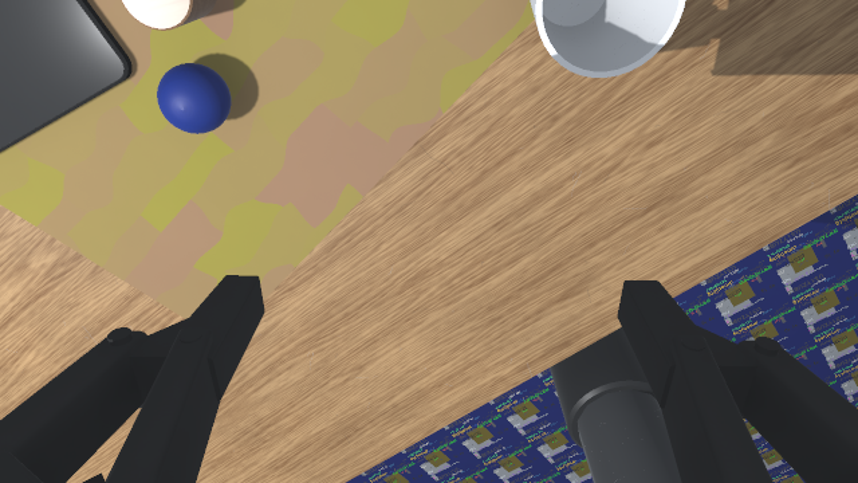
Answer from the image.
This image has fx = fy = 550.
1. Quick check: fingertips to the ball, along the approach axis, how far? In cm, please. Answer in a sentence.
Only counting the approach direction, the ball is forward of the fingertip plane by 19.1 centimetres.
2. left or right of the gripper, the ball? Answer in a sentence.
To grasp the ball, the jaws have to slide left.
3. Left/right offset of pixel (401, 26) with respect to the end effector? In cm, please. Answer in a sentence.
Measured sideways from the fingers, the position of pixel (401, 26) is 2.5 centimetres left.
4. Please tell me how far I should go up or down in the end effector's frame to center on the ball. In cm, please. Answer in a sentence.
In the eye-in-hand camera, the up/down gap between the gripper's aim and the ball is 0.5 centimetres up.
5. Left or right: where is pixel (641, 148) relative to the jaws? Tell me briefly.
Measured against the claw, pixel (641, 148) lies right.
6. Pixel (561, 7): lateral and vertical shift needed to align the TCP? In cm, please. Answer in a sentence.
In the plane at right angles to the fingers, the tool must move to align with pixel (561, 7) by 6.9 centimetres right and 5.0 centimetres up.
